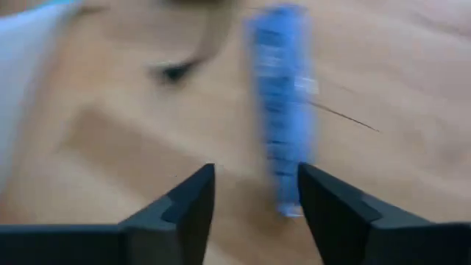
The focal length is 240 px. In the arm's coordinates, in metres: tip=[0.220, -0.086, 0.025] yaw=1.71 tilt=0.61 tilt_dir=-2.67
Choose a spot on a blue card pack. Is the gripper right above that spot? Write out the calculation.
Blue card pack: pixel (278, 28)
Spot straight below the gripper: (267, 177)
Gap right in the image ≈ 0.012 m
Gap up in the image ≈ 0.076 m
Image right, in the arm's axes = (cos(yaw), sin(yaw)) = (cos(1.71), sin(1.71)) = (-0.139, 0.990)
Image up, in the arm's axes = (-sin(yaw), cos(yaw)) = (-0.990, -0.139)
Move = gap right * image right + gap up * image up = 0.012 * (-0.139, 0.990) + 0.076 * (-0.990, -0.139) = (-0.077, 0.001) m
Goal = tip + move = (0.220, -0.086) + (-0.077, 0.001) = (0.143, -0.085) m
Distance to move = sqrt((-0.077)^2 + 0.001^2) = 0.077 m
Lined up (within 0.02 m)? 0.077 >= 0.02, so no
